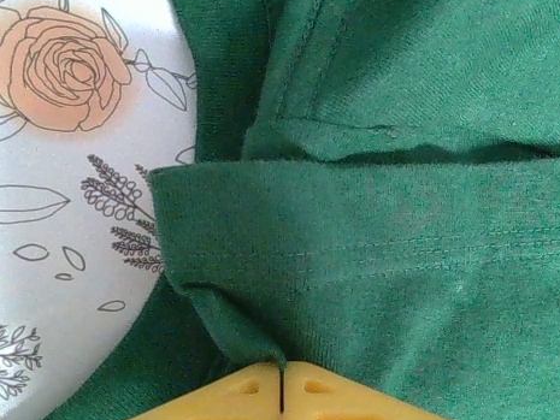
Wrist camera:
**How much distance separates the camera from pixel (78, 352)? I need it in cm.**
10.7

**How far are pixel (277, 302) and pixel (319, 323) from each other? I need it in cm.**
1.1

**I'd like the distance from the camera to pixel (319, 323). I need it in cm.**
9.8

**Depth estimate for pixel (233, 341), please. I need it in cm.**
9.3

